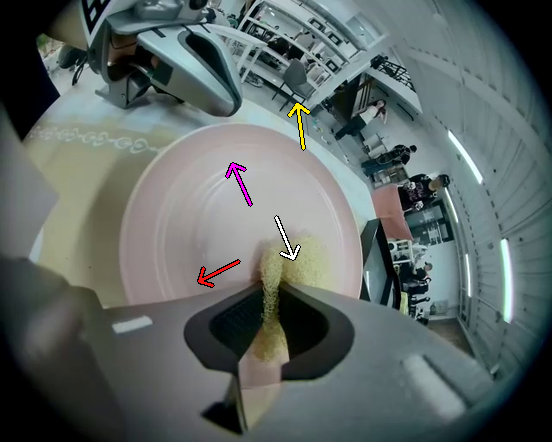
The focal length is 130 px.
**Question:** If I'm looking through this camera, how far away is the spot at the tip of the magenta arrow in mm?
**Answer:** 119

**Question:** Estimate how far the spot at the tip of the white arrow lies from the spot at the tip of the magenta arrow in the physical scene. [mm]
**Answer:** 108

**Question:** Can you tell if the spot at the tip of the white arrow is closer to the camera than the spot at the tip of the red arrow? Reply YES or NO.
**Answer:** NO

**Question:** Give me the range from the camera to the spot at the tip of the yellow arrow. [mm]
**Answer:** 2320

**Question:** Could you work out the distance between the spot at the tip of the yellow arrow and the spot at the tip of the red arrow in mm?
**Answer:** 3418

